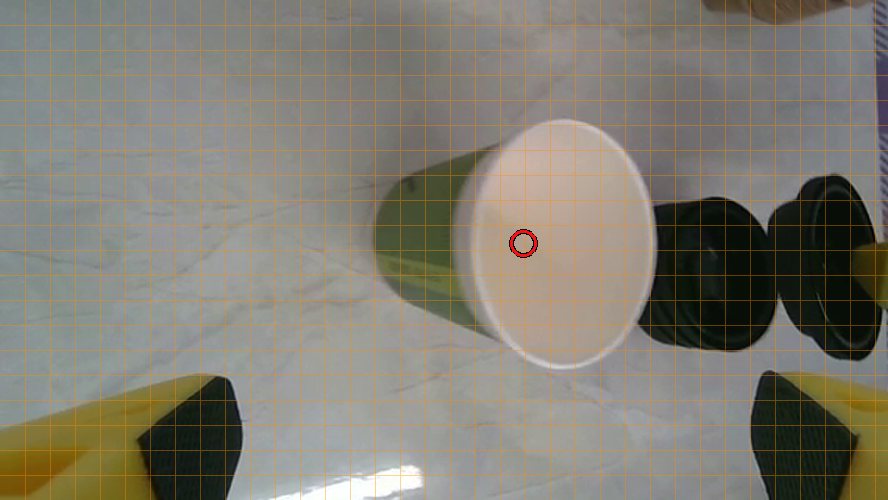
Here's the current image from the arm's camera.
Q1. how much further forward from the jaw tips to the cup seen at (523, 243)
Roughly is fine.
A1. The axial distance from the jaws to the cup seen at (523, 243) is 0.19 metres.

